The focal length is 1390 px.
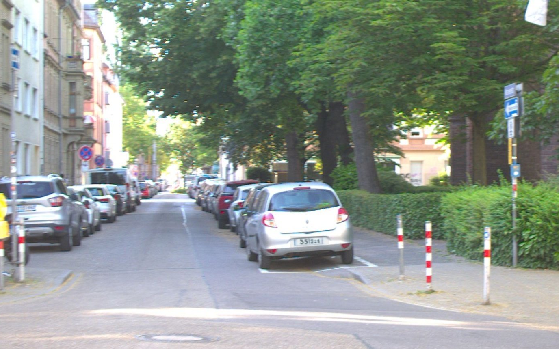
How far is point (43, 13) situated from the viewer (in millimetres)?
63530

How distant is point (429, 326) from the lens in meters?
14.4

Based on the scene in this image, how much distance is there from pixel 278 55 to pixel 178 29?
1543cm

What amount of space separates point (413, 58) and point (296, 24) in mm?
6667

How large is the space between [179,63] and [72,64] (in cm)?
2590

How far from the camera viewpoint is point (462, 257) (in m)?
25.1

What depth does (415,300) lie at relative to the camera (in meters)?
18.3

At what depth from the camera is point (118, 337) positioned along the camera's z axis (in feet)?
40.9

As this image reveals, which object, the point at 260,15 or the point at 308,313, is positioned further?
the point at 260,15

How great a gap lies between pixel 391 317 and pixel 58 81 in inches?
2255

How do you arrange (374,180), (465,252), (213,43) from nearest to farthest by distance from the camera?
1. (465,252)
2. (374,180)
3. (213,43)

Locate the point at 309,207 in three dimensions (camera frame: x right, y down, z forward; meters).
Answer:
(0.53, 0.57, 24.25)

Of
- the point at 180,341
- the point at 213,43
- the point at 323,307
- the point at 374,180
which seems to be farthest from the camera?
the point at 213,43

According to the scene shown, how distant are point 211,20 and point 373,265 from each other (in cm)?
2883

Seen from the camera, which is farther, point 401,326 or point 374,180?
point 374,180

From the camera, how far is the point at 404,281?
20784 mm

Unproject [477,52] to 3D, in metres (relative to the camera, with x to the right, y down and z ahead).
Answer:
(4.45, -2.73, 31.33)

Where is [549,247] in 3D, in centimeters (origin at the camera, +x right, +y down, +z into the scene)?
(416, 112, 2136)

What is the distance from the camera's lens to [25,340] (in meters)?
12.4

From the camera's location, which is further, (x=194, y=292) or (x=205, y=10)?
(x=205, y=10)

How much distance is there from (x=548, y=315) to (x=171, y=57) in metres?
49.1

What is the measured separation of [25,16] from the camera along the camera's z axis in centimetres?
5696

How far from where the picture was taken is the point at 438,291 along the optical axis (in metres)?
19.0
